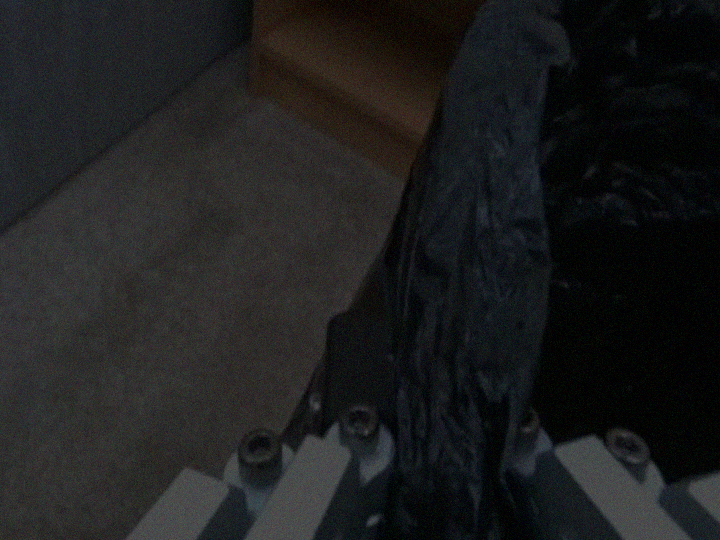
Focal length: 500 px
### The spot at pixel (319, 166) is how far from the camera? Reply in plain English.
The camera is 685 millimetres from the spot at pixel (319, 166).

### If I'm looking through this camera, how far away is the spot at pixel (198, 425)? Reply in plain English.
Depth: 430 millimetres.

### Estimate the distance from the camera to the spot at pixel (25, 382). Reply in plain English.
Close to 417 millimetres.

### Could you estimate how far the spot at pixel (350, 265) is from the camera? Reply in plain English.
The camera is 588 millimetres from the spot at pixel (350, 265).

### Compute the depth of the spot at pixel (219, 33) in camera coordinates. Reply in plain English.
The depth is 750 millimetres.

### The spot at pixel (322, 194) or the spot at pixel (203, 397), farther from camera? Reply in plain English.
That's the spot at pixel (322, 194).

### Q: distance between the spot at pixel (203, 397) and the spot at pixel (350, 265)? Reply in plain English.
~213 millimetres

